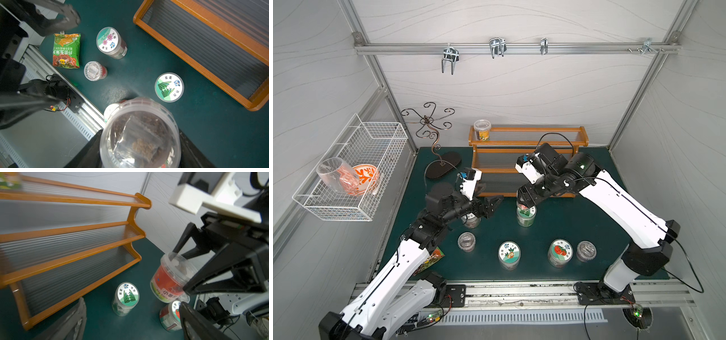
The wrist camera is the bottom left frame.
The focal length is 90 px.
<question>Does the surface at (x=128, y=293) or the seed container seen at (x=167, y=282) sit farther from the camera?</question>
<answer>the surface at (x=128, y=293)</answer>
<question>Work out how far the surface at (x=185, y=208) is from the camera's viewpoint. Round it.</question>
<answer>10 centimetres</answer>
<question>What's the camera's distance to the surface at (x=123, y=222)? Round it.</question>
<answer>53 centimetres</answer>
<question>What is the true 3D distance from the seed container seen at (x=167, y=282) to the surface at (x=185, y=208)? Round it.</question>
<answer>10 centimetres</answer>
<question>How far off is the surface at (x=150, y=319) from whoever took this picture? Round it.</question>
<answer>38 centimetres</answer>
